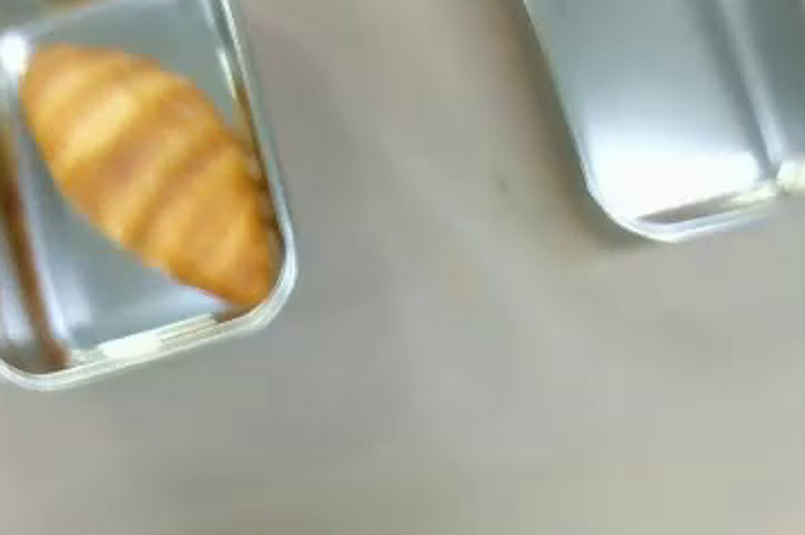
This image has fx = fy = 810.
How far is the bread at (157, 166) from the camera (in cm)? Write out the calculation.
Actual size ≈ 6.7 cm
Opposite edges: (100, 231), (211, 106)
Apparent size = √((211 - 100)² + (231 - 106)²) = 167 px
Distance from the camera = focal length · actual size / apparent size = 810 · 6.7 / 167 = 32.5 cm
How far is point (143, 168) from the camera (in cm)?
29.8
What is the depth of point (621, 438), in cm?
34.1
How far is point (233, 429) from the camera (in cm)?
34.8
